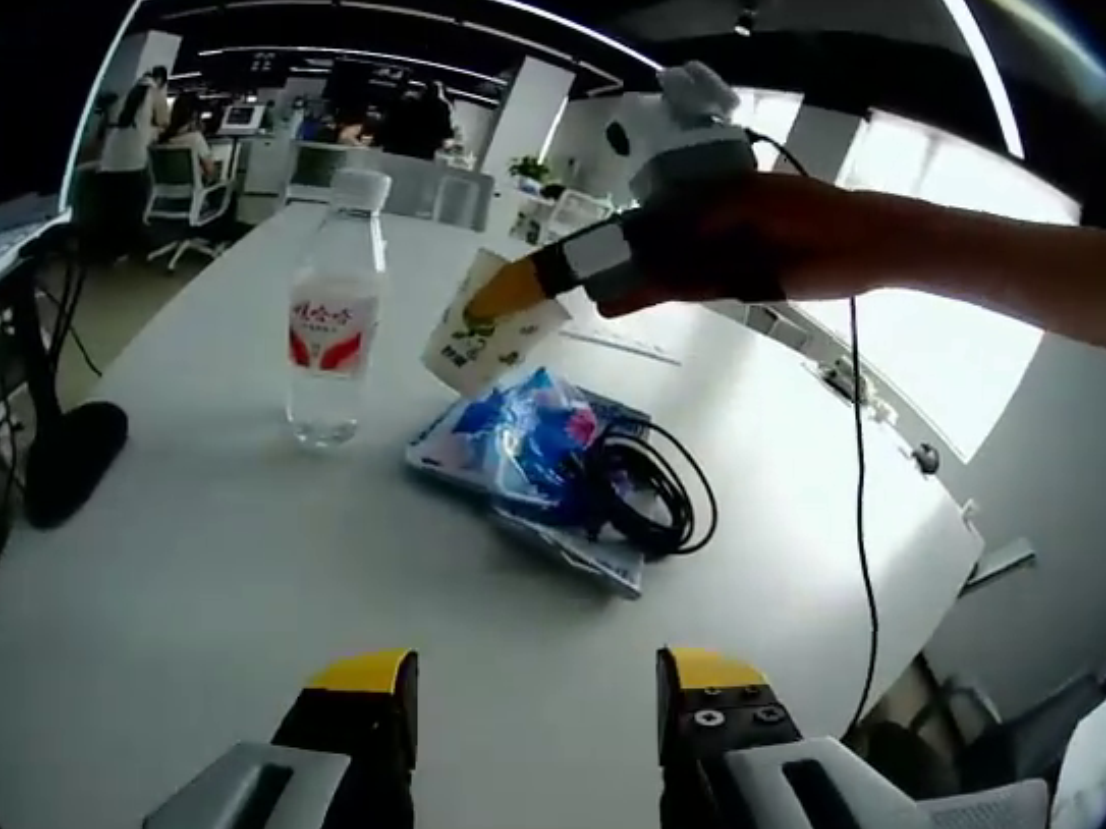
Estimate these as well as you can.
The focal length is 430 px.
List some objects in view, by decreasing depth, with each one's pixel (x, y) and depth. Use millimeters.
- green potted plant: [530, 174], 3133 mm
- white office chair: [573, 210], 3011 mm
- white office chair: [312, 170], 1753 mm
- white office chair: [457, 196], 977 mm
- coiled black cable: [620, 463], 336 mm
- blue plastic package: [510, 445], 284 mm
- clear plastic water bottle: [337, 294], 194 mm

